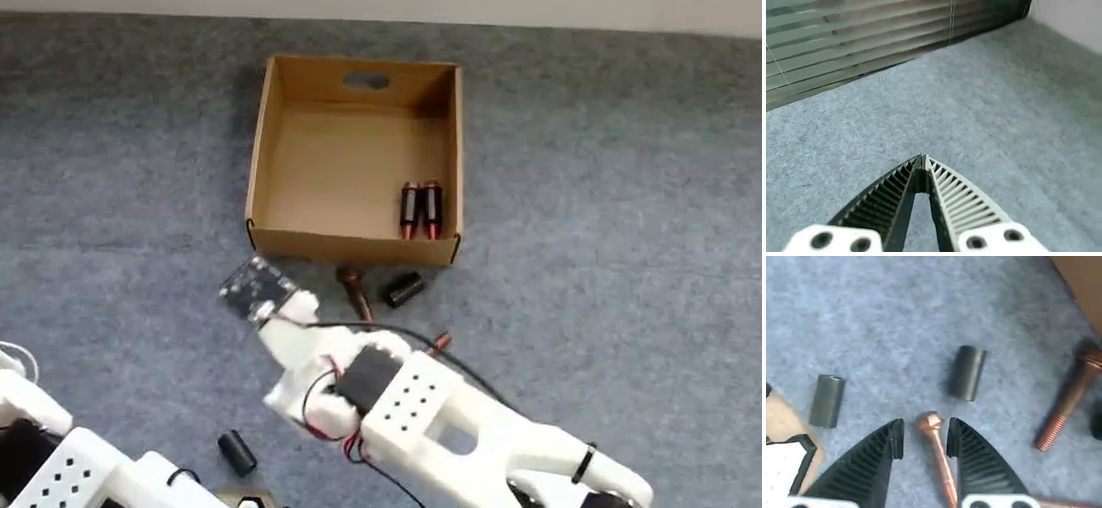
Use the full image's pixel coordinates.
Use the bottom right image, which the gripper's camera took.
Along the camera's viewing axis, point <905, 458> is 7.1 in out.
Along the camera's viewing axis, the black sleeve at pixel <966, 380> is 6.5 in out.
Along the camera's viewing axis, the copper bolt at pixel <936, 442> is 6.8 in out.
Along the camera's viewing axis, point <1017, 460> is 6.9 in out.
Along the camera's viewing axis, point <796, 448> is 6.7 in out.
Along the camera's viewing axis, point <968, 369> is 6.5 in out.
